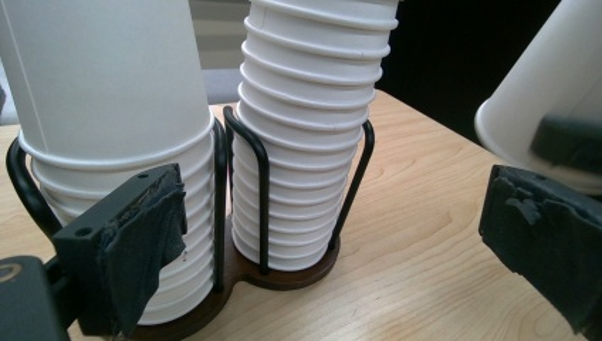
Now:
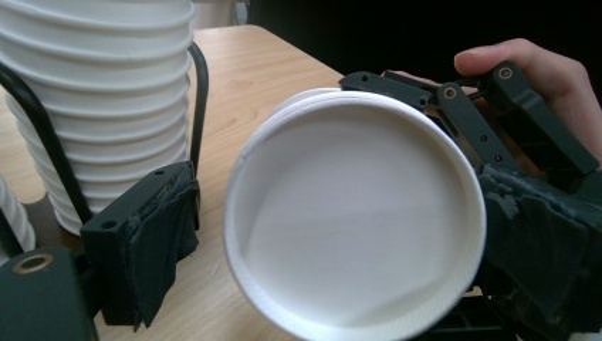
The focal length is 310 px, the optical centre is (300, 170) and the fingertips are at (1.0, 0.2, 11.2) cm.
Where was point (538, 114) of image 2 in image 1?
out of view
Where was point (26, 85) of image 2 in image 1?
[261, 143]
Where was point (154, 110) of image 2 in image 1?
[336, 166]
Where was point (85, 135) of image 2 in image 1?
[287, 182]
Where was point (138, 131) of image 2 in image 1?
[320, 181]
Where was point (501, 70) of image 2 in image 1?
out of view
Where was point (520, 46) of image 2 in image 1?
out of view
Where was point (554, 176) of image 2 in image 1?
out of view
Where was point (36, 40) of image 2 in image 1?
[280, 115]
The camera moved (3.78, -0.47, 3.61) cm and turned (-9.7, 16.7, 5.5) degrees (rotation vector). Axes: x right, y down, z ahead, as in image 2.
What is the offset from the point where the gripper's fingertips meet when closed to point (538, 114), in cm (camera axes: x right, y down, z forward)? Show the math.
Same point in image 1: out of view, so can't triangulate
Depth by eye ≈ 12.2 cm
Right of the camera = (x − centre x) × depth / focal length = (538 − 300) × 12.2 / 310 = 9.4 cm
Down from the camera = (y − centre y) × depth / focal length = (114 − 170) × 12.2 / 310 = -2.2 cm
Offset = (right, down, depth) − fingertips = (9.4, -2.2, 12.2) − (1.0, 0.2, 11.2) = (8.4, -2.4, 1.0) cm
Between the fingers? no
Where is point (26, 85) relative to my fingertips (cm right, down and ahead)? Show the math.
Same point in image 1: (261, 143)
Lens distortion: small
With the camera's turn undone = (261, 143) rotated by (9.7, -16.7, -5.5) degrees = (154, 93)
Shift in x = 154 − 26 = 128 px
Pixels from centre = 154 − 300 = -146 px
Depth = (focal length × move right − pixels from centre × move ahead) / shift = (310 × 3.78 − (-146) × 3.61) / 128 = (1171.8 − (-527.06)) / 128 = 1698.86 / 128 = 13.3 cm
Right of the camera ≈ -11.9 cm
Down from the camera ≈ -3.7 cm
Offset = (right, down, depth) − fingertips = (-11.9, -3.7, 13.3) − (1.0, 0.2, 11.2) = (-12.9, -3.9, 2.1) cm
Between the fingers? no
